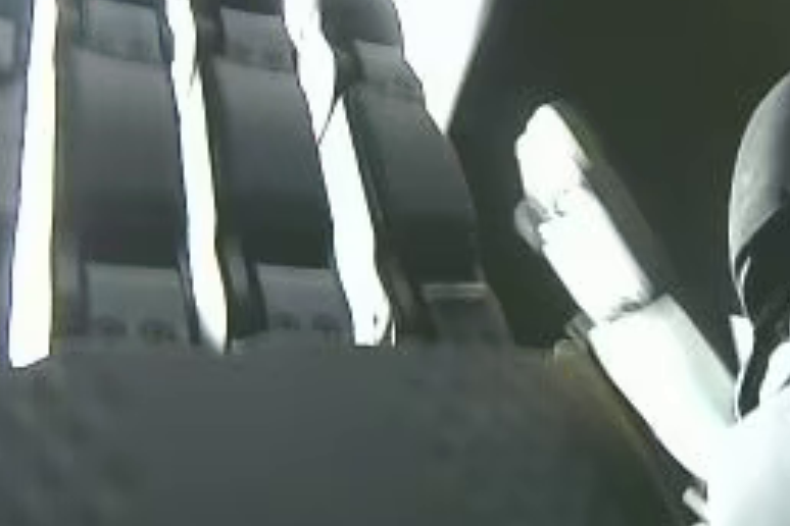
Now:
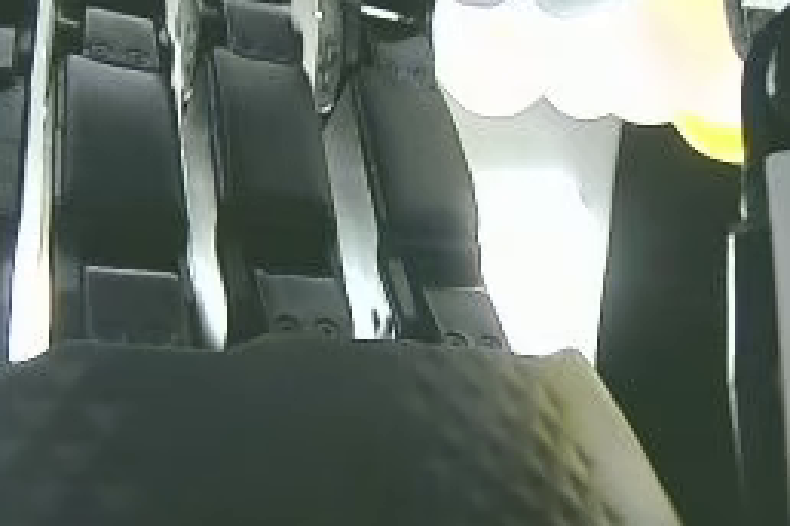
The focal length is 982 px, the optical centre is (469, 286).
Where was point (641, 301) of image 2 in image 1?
[487, 64]
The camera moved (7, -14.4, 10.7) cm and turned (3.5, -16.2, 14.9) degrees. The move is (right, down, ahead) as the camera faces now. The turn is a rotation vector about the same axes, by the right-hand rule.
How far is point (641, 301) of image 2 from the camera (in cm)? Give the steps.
Same point in image 1: (487, 64)
Lens distortion: small
With the camera's turn undone = (487, 64) rotated by (-3.5, 16.2, -14.9) degrees = (716, 85)
Disparity in y = 85 - 301 = -216 px
Pixels from centre = 85 - 286 = -201 px
Depth = (focal length * move down - pixels from centre * move ahead) / disparity = (982 * (-14.4) - (-201) * 10.7) / (-216) = (-14140.8 - (-2150.7)) / (-216) = -11990.1 / (-216) = 55.5 cm
